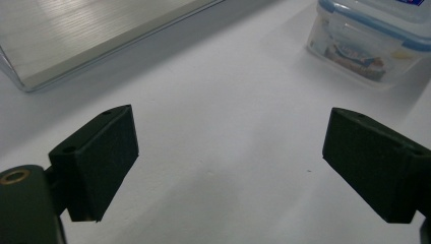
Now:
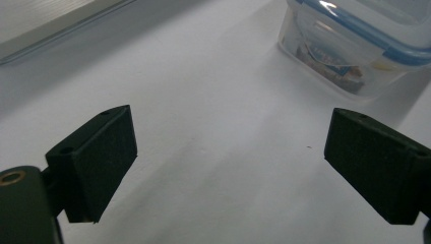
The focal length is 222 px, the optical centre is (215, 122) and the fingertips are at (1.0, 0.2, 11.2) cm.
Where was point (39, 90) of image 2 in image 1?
[63, 115]
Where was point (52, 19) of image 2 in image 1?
[79, 53]
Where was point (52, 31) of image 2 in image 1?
[78, 62]
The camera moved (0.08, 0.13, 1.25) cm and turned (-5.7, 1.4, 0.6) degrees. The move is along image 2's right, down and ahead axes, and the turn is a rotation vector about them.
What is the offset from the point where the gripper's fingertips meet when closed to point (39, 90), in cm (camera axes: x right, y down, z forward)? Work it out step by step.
Match in image 1: (63, 115)
Lens distortion: small
With the camera's turn undone = (63, 115) rotated by (5.7, -1.4, -0.6) degrees = (53, 94)
Parallax in x = 53 - 39 = 14 px
Pixels from centre = 53 - 215 = -162 px
Depth = (focal length · move right - pixels from centre · move ahead) / parallax = (222 · 0.08 - (-162) · 1.25) / 14 = (17.76 - (-202.5)) / 14 = 220.26 / 14 = 15.7 cm
Right of the camera ≈ -12.7 cm
Down from the camera ≈ -2.2 cm
Offset = (right, down, depth) - fingertips = (-12.7, -2.2, 15.7) - (1.0, 0.2, 11.2) = (-13.7, -2.4, 4.5) cm
Between the fingers? no
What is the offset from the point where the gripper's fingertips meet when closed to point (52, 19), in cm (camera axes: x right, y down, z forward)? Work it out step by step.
Match in image 1: (79, 53)
Lens distortion: small
With the camera's turn undone = (79, 53) rotated by (5.7, -1.4, -0.6) degrees = (65, 28)
Parallax in x = 65 - 52 = 13 px
Pixels from centre = 65 - 215 = -150 px
Depth = (focal length · move right - pixels from centre · move ahead) / parallax = (222 · 0.08 - (-150) · 1.25) / 13 = (17.76 - (-187.5)) / 13 = 205.26 / 13 = 15.8 cm
Right of the camera ≈ -11.8 cm
Down from the camera ≈ -7.4 cm
Offset = (right, down, depth) - fingertips = (-11.8, -7.4, 15.8) - (1.0, 0.2, 11.2) = (-12.8, -7.6, 4.6) cm
Between the fingers? no
